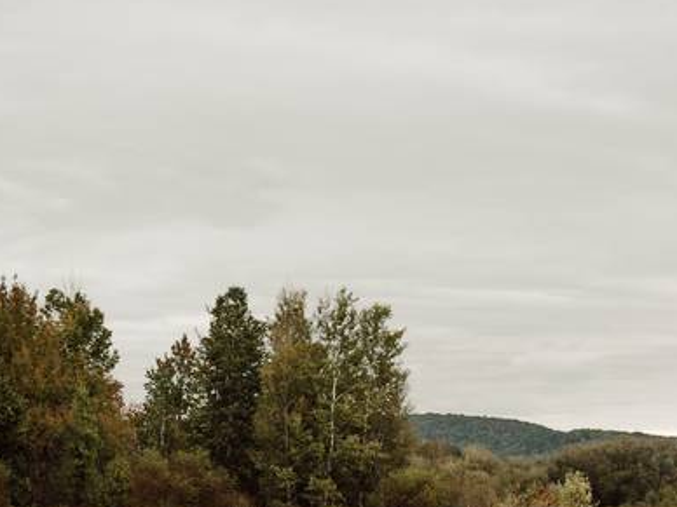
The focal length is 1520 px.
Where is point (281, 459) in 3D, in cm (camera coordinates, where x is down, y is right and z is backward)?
(989, -271, -7290)

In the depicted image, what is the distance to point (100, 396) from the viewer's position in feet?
245

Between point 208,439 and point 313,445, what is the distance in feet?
25.6

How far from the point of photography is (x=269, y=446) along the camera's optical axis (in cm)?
7407

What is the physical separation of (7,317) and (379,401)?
18.8m

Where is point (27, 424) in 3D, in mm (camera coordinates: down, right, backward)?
(7120, -12922, -63664)

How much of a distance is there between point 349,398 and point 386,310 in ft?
17.6

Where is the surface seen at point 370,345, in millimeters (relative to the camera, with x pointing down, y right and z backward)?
(4621, 1621, -75681)

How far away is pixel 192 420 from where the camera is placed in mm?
78026

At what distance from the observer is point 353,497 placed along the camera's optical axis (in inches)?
2880

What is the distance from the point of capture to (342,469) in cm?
7220

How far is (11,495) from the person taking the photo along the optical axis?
62.9 metres

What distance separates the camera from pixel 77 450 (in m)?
66.4

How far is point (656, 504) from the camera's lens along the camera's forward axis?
78147 millimetres

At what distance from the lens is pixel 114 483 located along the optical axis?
66.7 meters
